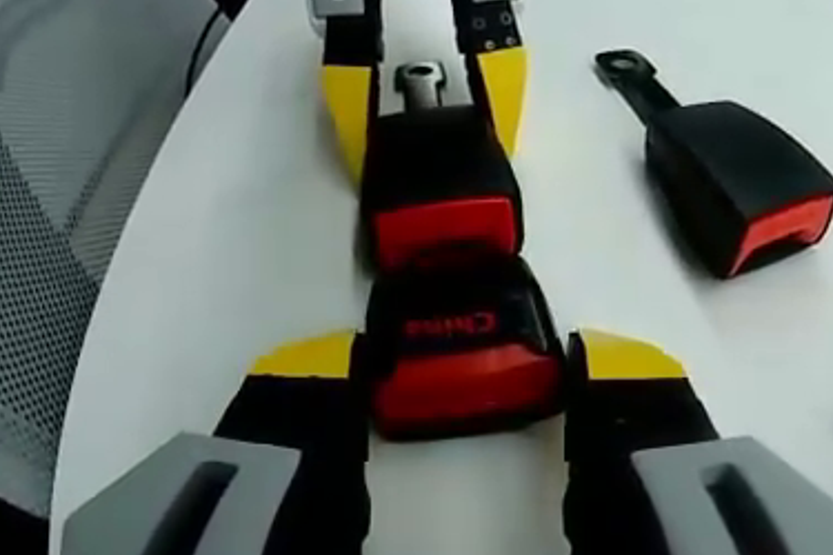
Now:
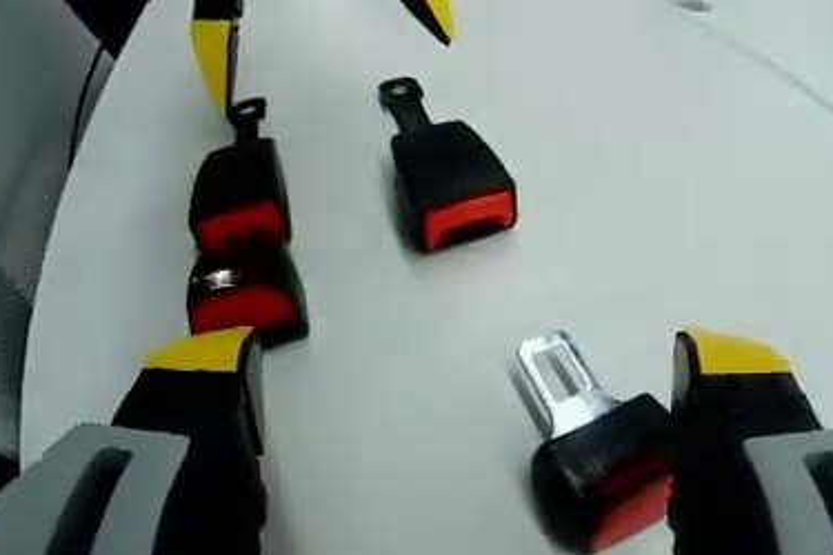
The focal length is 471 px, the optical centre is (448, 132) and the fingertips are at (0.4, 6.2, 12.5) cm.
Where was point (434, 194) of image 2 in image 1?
[755, 199]
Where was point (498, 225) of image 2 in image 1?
[801, 242]
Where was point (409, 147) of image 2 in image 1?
[685, 135]
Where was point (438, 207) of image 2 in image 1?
[761, 217]
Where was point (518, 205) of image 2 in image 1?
[831, 216]
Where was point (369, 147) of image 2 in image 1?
[601, 131]
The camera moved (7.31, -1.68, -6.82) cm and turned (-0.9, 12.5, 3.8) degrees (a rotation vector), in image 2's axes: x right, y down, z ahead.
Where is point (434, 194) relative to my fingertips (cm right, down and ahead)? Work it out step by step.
Same point in image 1: (755, 199)
Lens distortion: too large to triangulate
Estimated depth ≈ 21.2 cm
Right of the camera = (x - centre x) · depth / focal length = (434 - 448) · 21.2 / 471 = -0.6 cm
Down from the camera = (y - centre y) · depth / focal length = (194 - 132) · 21.2 / 471 = 2.8 cm
From the fingertips = (right, down, depth) - fingertips = (-0.6, 2.8, 21.2) - (0.4, 6.2, 12.5) = (-1.0, -3.4, 8.7) cm
Is that point where the fingertips would close? no
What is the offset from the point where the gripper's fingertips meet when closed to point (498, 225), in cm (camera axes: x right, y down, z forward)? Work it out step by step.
Same point in image 1: (801, 242)
Lens distortion: too large to triangulate
Estimated depth ≈ 22.4 cm
Right of the camera = (x - centre x) · depth / focal length = (498 - 448) · 22.4 / 471 = 2.4 cm
Down from the camera = (y - centre y) · depth / focal length = (225 - 132) · 22.4 / 471 = 4.4 cm
From the fingertips = (right, down, depth) - fingertips = (2.4, 4.4, 22.4) - (0.4, 6.2, 12.5) = (2.0, -1.8, 9.9) cm
Is that point where the fingertips would close? no
